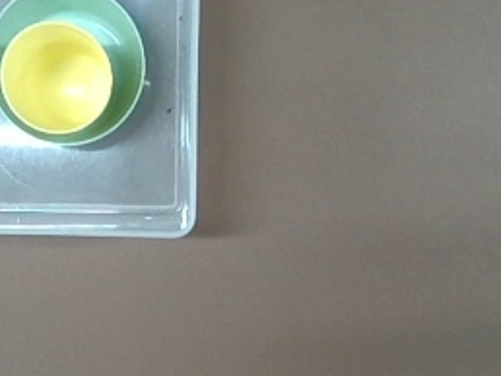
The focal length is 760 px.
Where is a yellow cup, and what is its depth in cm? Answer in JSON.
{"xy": [53, 66], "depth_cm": 54.1}
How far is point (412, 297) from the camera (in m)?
0.638
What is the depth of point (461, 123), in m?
0.619
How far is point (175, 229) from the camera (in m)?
0.552
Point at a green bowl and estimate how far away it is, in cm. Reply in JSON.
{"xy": [63, 0], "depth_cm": 56.3}
